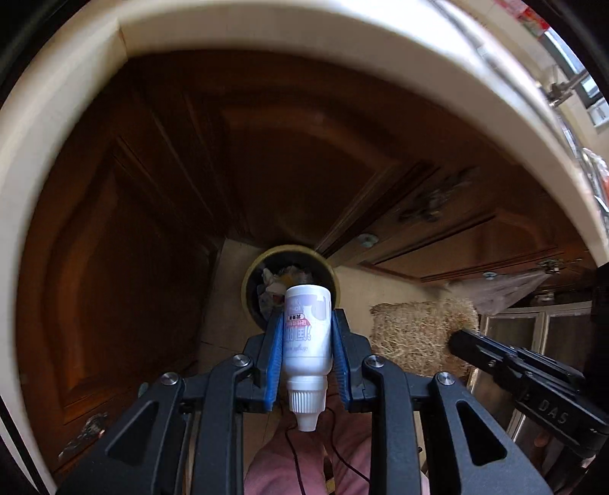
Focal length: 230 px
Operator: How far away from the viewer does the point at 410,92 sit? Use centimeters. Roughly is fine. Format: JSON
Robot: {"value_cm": 13}
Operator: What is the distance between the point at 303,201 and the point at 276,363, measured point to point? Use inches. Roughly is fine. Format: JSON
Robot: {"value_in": 13}
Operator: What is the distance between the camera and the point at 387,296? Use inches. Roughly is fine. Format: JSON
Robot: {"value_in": 33}
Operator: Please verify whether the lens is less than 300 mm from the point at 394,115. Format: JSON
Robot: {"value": true}
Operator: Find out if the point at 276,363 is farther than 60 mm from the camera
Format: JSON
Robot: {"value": true}
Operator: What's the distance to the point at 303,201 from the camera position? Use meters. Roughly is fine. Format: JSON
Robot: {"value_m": 0.39}
